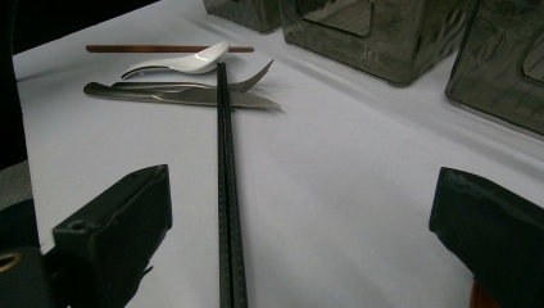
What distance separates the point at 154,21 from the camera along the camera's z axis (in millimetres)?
435

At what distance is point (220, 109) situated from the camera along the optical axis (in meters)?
0.227

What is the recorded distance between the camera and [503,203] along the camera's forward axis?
0.212ft

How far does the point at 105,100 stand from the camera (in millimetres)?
288

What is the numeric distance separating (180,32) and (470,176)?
1.291 ft

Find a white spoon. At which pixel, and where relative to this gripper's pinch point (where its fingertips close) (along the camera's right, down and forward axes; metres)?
[177,62], offset (-0.107, -0.103, 0.179)

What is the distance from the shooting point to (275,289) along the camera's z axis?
0.133 metres

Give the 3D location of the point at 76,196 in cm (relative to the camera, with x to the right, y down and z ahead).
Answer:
(-14.1, 3.1, 20.0)

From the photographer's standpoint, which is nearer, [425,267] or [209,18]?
[425,267]

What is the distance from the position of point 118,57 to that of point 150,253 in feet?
1.201

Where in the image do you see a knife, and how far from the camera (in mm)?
[186, 95], 255 mm

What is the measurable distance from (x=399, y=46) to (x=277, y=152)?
11.4cm

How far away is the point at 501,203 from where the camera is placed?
6.5 cm

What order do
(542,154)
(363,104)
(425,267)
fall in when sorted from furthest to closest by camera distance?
(363,104), (542,154), (425,267)

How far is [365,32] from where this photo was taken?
0.212 meters

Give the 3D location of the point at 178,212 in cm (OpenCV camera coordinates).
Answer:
(-5.8, 3.7, 17.4)

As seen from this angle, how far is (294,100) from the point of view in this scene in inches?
9.05

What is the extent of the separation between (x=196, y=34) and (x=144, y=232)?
1.157ft

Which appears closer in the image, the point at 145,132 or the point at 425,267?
the point at 425,267
